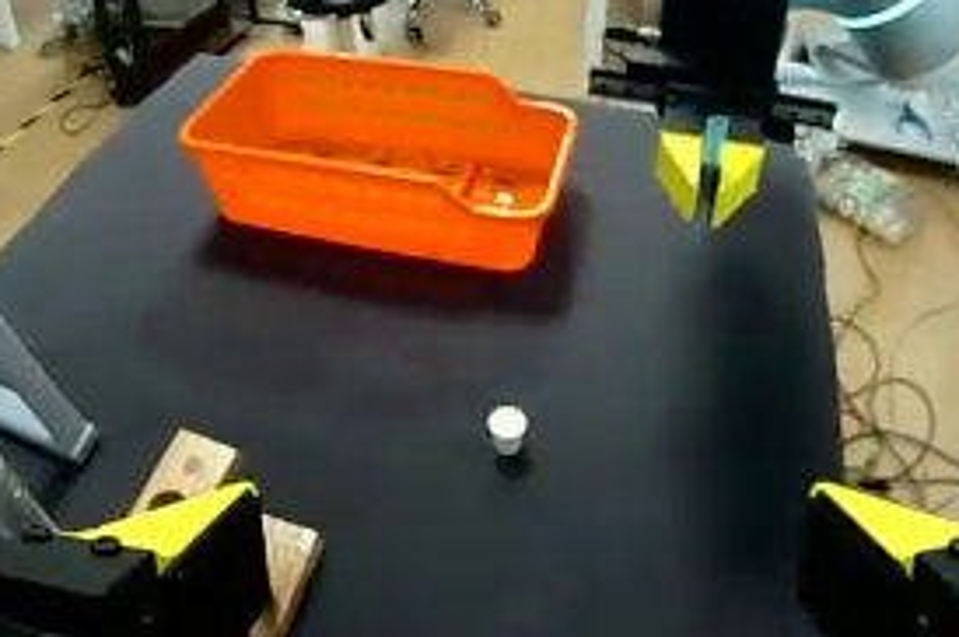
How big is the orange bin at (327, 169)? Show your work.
Physical size ≈ 31.4 cm
Opposite edges: (192, 118), (561, 184)
Size in pixels = √((561 − 192)² + (184 − 118)²) = 375 px
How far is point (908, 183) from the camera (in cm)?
196.6
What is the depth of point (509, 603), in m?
0.362
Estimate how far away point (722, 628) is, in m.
0.352
